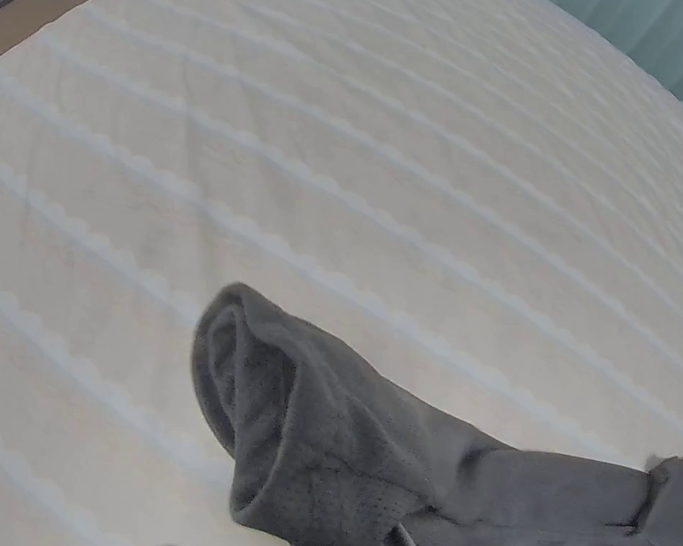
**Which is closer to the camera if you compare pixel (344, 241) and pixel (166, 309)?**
pixel (166, 309)

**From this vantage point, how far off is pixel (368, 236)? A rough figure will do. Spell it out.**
three hundred eight millimetres

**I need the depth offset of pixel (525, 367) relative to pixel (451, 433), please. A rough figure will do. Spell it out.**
forty-eight millimetres

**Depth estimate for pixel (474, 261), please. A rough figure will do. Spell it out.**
three hundred twenty-one millimetres

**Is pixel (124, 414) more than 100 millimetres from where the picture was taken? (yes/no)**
yes

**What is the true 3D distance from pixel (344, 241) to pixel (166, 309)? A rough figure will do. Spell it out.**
one hundred forty-three millimetres

